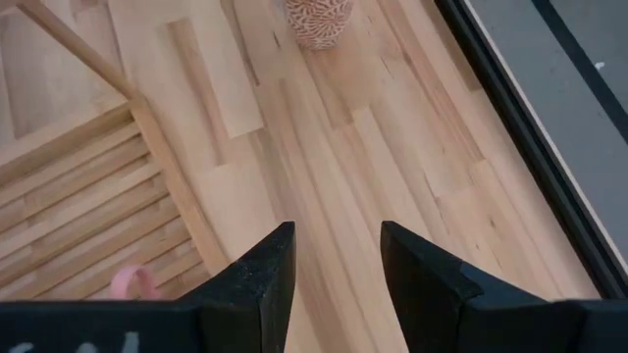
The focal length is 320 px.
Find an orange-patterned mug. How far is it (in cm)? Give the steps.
Position in the image: (319, 18)
Opposite edges: (289, 25), (345, 25)
Apparent size = 345 - 289 = 56 px
Physical size: about 6.1 cm
Depth = focal length * physical size / apparent size = 320 * 6.1 / 56 = 34.9 cm
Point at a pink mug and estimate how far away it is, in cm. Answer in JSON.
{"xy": [129, 277], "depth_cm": 24.5}
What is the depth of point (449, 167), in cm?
35.1
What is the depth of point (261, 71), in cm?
38.2
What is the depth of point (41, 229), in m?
0.336
